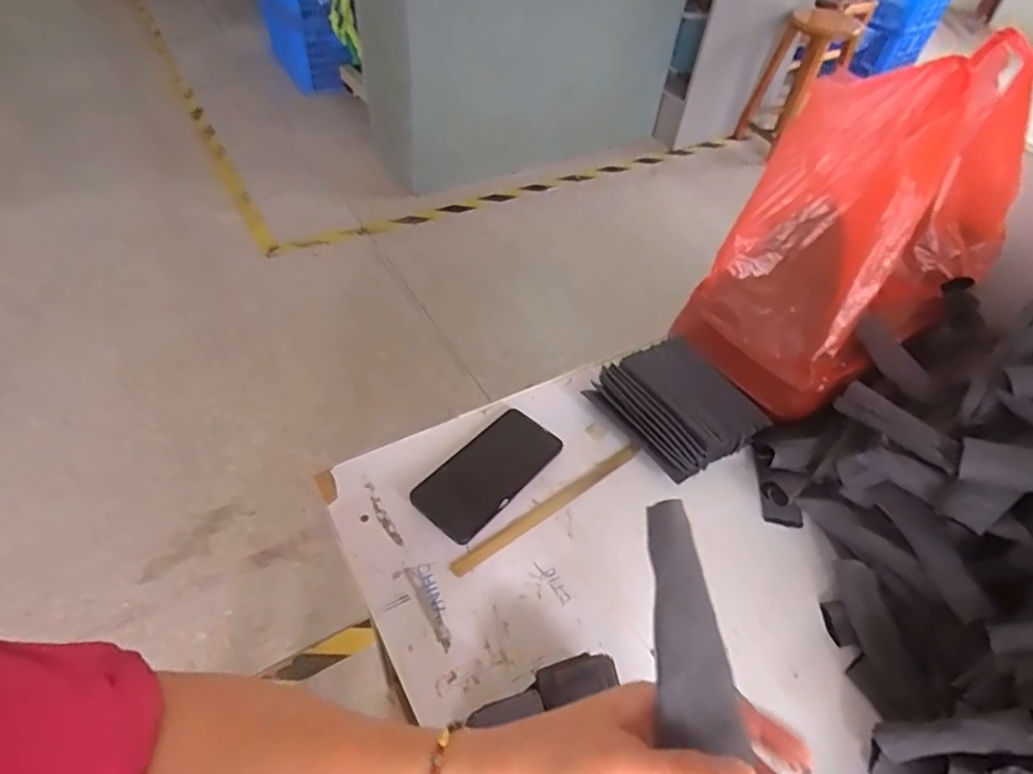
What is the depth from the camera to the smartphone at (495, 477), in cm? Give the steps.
Edges: (432, 523), (537, 423)
Actual size parallel to the image plane ≈ 15.3 cm
Size in the image = √((537 - 432)² + (523 - 423)²) = 145 px
Focal length ≈ 600 px
Depth = focal length × actual size / size in the image = 600 × 15.3 / 145 = 63.3 cm
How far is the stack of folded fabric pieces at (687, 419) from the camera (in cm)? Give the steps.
Edges: (625, 356), (730, 455)
Actual size parallel to the image plane ≈ 16.3 cm
Size in the image = √((730 - 625)² + (455 - 356)²) = 144 px
Depth = focal length × actual size / size in the image = 600 × 16.3 / 144 = 67.9 cm
